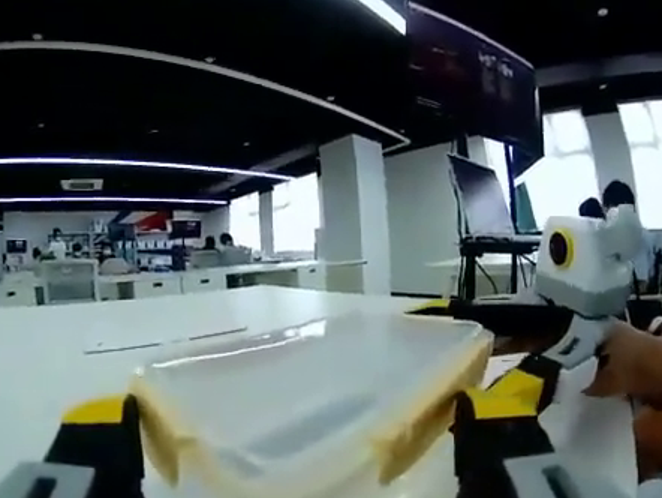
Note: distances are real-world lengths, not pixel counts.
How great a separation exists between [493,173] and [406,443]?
1125mm

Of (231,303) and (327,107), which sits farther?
(327,107)

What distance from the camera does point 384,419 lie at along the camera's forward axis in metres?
0.092

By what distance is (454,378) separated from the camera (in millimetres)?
118

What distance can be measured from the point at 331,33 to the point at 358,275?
9.876 feet

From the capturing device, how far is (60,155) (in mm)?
3323

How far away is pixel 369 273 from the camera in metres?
4.406

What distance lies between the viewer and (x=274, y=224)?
222.87 inches

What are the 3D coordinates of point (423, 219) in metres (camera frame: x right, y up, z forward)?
(1.461, 0.457, 4.838)

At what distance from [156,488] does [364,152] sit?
482.9 centimetres

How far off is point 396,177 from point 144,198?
4.638 meters

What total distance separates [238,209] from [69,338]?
18.034 ft

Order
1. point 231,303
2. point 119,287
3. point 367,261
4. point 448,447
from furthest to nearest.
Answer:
point 367,261
point 119,287
point 231,303
point 448,447

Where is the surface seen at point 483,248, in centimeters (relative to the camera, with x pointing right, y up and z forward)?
(41.5, 0.2, 78.9)

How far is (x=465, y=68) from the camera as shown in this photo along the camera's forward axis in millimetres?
786

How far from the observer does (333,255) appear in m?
4.674

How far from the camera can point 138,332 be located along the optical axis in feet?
1.608

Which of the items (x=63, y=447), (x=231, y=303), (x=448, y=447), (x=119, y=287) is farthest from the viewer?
(x=119, y=287)

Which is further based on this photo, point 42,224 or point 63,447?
point 42,224

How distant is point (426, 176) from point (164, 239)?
4646 mm

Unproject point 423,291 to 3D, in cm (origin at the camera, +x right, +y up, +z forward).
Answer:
(146.1, -66.4, 481.4)

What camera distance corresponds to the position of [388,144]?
16.476 ft

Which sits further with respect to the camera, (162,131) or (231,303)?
(162,131)
